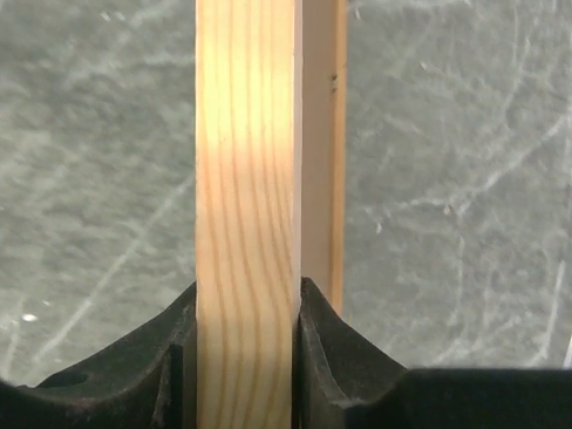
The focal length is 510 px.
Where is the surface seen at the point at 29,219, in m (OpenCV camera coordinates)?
(-0.183, 0.004, 0.357)

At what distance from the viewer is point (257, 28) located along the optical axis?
102 millimetres

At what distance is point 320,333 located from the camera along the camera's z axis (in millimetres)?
95

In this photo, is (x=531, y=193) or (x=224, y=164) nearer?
(x=224, y=164)

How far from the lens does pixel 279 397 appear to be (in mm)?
103

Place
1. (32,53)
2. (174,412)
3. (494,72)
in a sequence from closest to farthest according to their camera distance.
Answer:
1. (174,412)
2. (32,53)
3. (494,72)

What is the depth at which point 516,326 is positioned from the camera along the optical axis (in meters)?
0.515

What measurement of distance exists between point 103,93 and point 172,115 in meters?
0.052

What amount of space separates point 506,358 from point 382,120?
0.895 ft

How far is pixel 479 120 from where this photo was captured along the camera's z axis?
1.597ft

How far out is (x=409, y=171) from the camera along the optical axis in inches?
18.24

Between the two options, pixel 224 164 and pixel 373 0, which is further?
pixel 373 0

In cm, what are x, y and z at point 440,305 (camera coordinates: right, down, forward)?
(14.5, 8.6, 48.2)

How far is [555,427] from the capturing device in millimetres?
31

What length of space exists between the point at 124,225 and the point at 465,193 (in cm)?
31.2

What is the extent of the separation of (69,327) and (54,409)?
14.30 inches

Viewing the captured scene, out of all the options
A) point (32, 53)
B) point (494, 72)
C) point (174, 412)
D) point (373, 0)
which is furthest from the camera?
point (494, 72)

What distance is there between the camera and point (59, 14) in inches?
14.09

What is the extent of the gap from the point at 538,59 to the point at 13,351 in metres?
0.533

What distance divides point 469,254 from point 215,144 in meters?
0.435

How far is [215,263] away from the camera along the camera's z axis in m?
0.103

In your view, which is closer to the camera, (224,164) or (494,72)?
(224,164)

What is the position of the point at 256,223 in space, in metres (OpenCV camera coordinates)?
(-0.006, 0.002, 0.102)
